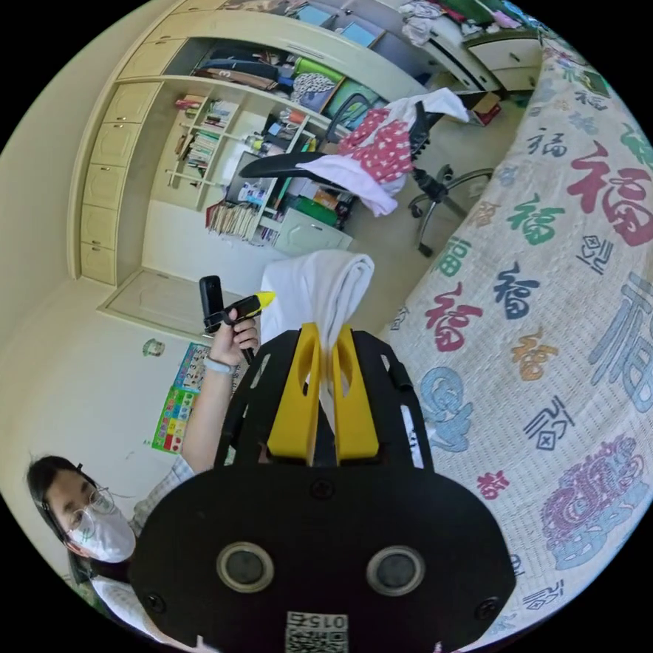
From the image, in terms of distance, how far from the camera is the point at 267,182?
1368 millimetres

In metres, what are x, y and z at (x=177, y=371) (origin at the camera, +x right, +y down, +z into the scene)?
(-1.124, 0.339, 1.307)

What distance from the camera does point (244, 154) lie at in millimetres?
1333

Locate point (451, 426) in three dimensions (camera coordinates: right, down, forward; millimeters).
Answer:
(176, 140, 240)

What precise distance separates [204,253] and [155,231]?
65.0 cm

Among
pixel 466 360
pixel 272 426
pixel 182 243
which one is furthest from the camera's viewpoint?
pixel 182 243

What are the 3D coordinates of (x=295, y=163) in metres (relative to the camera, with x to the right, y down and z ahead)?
(-0.091, -0.472, 0.490)

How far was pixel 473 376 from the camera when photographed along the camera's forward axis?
24.1cm

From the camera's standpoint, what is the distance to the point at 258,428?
0.064 m

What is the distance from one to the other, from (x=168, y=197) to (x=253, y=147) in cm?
101.4

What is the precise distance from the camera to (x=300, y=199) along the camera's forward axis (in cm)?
153.6

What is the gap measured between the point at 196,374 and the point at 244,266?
1247 mm

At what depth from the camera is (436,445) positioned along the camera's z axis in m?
0.241

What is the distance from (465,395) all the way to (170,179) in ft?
8.324

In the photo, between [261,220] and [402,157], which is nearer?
[402,157]

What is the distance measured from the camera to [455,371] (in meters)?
0.257

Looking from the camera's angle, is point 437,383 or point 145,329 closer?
point 437,383

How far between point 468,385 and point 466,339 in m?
0.066

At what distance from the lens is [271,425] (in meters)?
0.065

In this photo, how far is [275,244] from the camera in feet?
5.363

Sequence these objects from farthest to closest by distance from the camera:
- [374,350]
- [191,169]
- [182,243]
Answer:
[182,243] > [191,169] > [374,350]

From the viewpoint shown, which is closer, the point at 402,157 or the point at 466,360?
the point at 466,360

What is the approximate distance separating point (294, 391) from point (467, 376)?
0.275 meters
